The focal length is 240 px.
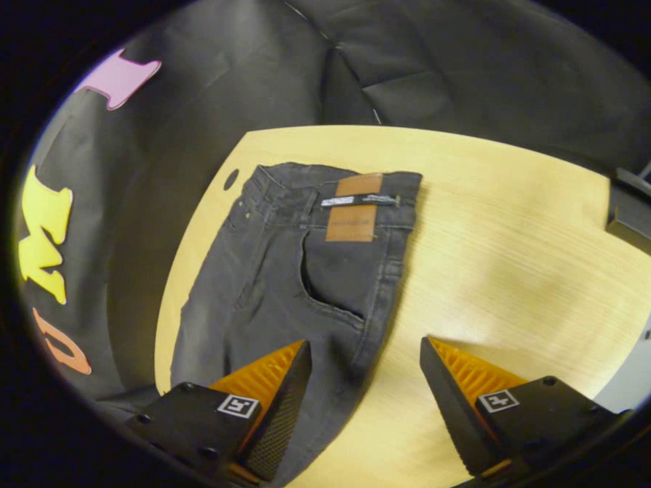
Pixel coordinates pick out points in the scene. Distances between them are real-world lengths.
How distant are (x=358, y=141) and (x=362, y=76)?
0.58m

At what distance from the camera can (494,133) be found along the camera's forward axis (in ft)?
1.89

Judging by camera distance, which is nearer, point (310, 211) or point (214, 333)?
point (310, 211)

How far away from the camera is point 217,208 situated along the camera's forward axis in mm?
428

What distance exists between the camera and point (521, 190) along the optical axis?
0.12 metres

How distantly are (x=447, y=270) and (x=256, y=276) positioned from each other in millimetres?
183

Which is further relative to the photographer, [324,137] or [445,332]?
[324,137]

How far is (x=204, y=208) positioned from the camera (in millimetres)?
489

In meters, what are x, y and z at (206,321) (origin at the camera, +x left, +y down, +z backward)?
(0.184, 0.127, -0.300)

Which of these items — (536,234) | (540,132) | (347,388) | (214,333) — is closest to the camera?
(536,234)

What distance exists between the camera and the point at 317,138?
29.8 cm

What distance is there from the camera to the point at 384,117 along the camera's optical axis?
706mm

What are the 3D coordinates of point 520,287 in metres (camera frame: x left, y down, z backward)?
(-0.120, 0.031, -0.105)

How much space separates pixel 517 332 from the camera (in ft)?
0.32

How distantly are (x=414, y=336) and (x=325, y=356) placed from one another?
0.07 m

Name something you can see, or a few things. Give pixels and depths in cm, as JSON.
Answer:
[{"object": "wooden table", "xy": [514, 251], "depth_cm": 11.5}]

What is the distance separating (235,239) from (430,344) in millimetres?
271

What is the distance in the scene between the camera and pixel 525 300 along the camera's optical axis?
0.10m
